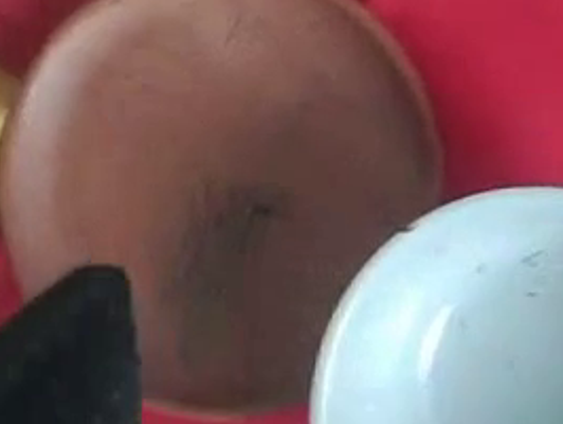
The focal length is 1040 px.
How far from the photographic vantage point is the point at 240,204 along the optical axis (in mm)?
353

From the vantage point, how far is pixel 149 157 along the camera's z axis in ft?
1.180

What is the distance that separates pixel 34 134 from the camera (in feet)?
1.190

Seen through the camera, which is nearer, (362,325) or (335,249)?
(362,325)

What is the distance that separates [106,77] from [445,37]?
115 mm

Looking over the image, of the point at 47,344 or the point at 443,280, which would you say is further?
the point at 443,280

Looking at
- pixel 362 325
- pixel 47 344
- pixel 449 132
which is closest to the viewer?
pixel 47 344

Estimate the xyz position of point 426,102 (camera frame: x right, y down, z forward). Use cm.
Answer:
(4.5, -3.4, 32.6)

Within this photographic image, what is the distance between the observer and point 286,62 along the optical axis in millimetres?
342

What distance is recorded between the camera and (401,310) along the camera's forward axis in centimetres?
31.5

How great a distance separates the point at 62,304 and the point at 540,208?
196 mm

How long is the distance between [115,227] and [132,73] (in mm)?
52

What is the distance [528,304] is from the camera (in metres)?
0.327

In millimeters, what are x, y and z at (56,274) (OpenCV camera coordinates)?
(-73, 19, 368)

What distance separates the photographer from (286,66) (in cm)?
34.2

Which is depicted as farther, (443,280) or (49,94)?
(49,94)

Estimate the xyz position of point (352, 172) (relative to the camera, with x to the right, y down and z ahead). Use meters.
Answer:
(0.023, -0.012, 0.340)

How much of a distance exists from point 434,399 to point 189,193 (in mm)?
104

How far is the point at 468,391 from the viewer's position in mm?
334

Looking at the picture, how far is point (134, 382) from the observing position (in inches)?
4.94

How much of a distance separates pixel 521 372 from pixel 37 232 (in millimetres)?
165

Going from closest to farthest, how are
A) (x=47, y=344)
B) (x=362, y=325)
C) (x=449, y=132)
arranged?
(x=47, y=344) < (x=362, y=325) < (x=449, y=132)
